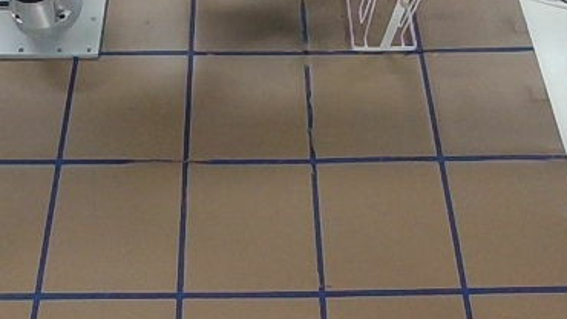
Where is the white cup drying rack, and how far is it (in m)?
(383, 3), 1.235 m
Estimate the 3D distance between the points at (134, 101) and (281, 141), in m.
0.302
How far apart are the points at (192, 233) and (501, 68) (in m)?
0.701
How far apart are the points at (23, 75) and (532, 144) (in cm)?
100.8
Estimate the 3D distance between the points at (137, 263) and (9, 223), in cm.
24.3
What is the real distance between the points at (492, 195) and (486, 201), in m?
0.019
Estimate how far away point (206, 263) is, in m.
0.972
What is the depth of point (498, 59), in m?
1.164
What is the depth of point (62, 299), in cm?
94.3
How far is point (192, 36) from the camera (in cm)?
120.0
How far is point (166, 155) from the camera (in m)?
1.069
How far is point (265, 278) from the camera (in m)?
0.957
